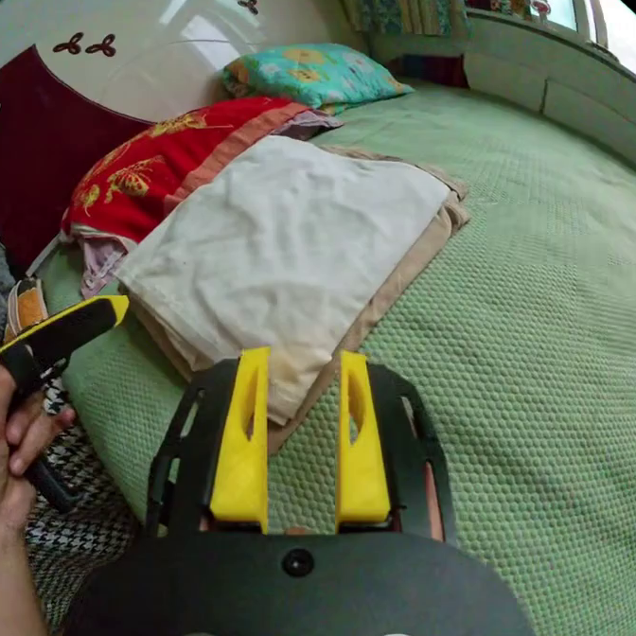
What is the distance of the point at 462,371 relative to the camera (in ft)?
0.59

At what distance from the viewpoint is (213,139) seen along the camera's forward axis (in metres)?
0.44

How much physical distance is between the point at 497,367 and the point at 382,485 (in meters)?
0.17

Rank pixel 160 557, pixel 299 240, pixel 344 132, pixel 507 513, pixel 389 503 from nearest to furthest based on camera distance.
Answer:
pixel 160 557
pixel 389 503
pixel 507 513
pixel 299 240
pixel 344 132

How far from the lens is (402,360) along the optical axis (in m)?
0.20

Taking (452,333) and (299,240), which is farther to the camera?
(299,240)

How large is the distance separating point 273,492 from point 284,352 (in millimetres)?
107

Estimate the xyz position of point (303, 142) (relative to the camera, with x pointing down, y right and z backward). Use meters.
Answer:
(-0.260, -0.019, -0.352)

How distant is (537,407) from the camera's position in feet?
0.50

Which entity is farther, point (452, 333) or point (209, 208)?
point (209, 208)

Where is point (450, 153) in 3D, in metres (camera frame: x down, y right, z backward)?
(-0.302, 0.236, -0.403)

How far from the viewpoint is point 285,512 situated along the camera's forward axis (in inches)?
6.06

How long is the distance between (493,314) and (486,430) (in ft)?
0.33

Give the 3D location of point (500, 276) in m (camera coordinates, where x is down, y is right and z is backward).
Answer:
(-0.045, 0.173, -0.222)

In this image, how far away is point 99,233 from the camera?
0.34 metres

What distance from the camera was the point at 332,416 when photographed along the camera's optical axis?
186 millimetres

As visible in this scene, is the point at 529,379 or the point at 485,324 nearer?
the point at 529,379

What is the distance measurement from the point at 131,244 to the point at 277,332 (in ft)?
1.14

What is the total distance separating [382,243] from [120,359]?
12.25 inches

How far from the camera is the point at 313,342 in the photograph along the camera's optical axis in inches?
7.84

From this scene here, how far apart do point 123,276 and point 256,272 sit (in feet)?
0.58

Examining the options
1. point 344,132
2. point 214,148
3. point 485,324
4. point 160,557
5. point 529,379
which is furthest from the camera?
point 344,132

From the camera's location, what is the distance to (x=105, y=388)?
0.795ft
